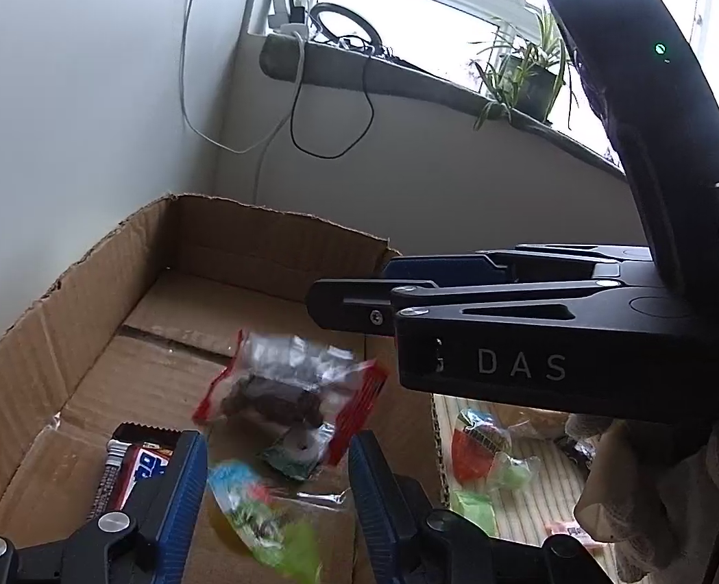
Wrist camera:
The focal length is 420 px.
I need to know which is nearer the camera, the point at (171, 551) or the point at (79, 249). The point at (171, 551) is nearer the lens.
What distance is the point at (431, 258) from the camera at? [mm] 184 mm, roughly.
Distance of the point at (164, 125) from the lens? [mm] Maybe 402 mm.
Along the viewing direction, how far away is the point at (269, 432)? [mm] Looks like 189 mm.
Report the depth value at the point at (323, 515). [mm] It's about 167 mm away.
